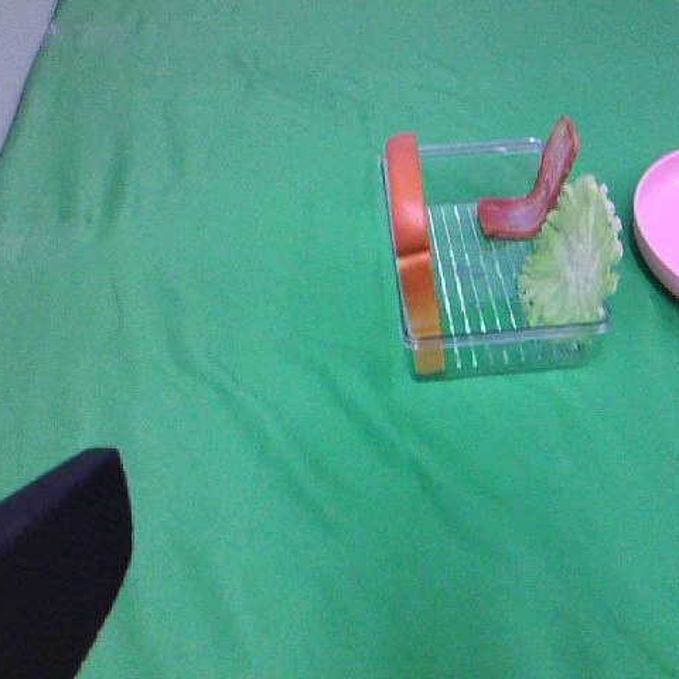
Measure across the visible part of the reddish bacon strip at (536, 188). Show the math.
Actual size ≈ 9.8 cm
Edge pixels: (489, 236), (579, 145)
Size in the image = √((579 - 489)² + (236 - 145)²) = 128 px
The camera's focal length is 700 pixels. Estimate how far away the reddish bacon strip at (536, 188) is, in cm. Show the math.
Depth = focal length × actual size / size in the image = 700 × 9.8 / 128 = 53.6 cm
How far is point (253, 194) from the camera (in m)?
0.586
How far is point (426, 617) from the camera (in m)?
0.366
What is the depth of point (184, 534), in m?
0.395
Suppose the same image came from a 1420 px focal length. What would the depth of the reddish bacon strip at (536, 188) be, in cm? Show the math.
Depth = focal length × actual size / size in the image = 1420 × 9.8 / 128 = 108.7 cm
